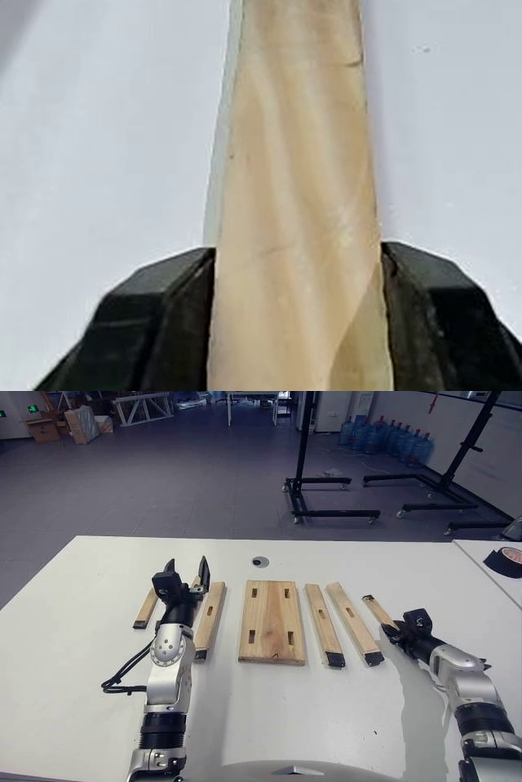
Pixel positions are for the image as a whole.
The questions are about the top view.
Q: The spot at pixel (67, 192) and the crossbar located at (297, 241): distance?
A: Estimated: 5.4cm.
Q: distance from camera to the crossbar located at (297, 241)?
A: About 10.1cm.
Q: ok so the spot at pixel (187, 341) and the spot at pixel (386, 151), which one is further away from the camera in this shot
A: The farther one is the spot at pixel (386, 151).
